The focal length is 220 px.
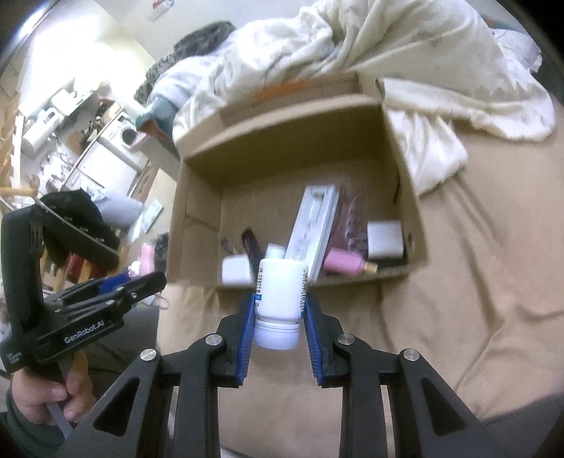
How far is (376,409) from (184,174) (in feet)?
1.079

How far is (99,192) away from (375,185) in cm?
204.8

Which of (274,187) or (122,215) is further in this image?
(122,215)

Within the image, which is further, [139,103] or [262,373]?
[139,103]

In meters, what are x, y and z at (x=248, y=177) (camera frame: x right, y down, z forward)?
(-0.052, -0.111, 0.342)

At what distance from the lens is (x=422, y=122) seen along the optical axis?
0.255 m

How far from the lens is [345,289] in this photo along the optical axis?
9.72 inches

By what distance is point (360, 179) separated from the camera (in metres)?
0.283

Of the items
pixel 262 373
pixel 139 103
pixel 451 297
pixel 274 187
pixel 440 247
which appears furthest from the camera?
pixel 139 103

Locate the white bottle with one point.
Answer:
(280, 299)

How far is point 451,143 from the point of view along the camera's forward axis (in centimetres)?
22.0

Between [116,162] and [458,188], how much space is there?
3.024 m

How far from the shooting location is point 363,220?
0.875 feet

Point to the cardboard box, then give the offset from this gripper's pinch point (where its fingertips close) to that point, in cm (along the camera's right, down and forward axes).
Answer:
(402, 169), offset (11.6, -10.9, 4.8)

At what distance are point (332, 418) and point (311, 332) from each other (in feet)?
0.612

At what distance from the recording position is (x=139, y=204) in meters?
1.727

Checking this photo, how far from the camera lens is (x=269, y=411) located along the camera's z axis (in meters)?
0.210

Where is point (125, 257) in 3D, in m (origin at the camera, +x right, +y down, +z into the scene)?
(-1.101, 0.092, 1.255)

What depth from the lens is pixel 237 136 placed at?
9.91 inches

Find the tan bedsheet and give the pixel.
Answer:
(476, 282)
